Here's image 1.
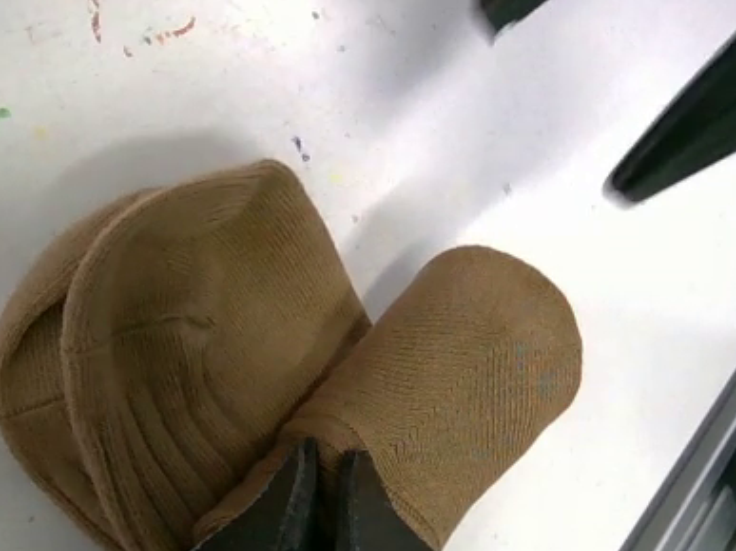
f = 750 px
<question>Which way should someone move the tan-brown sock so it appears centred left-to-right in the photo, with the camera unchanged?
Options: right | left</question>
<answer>right</answer>
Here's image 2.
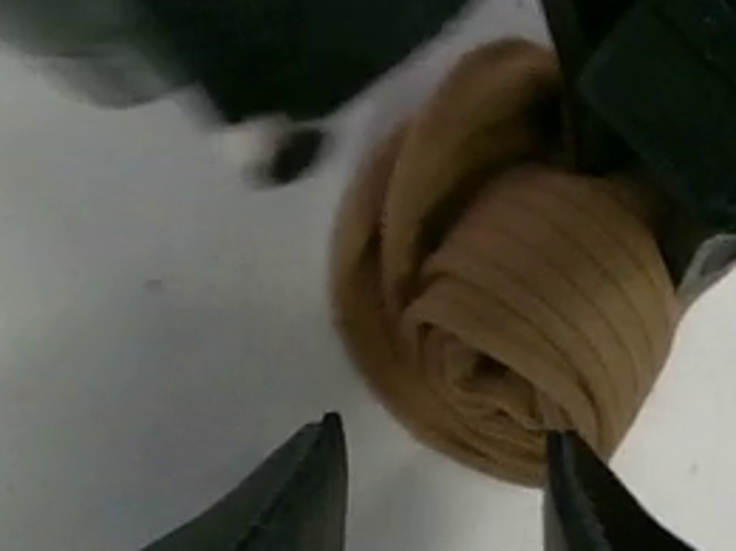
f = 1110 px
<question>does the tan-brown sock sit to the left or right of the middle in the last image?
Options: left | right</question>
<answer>right</answer>
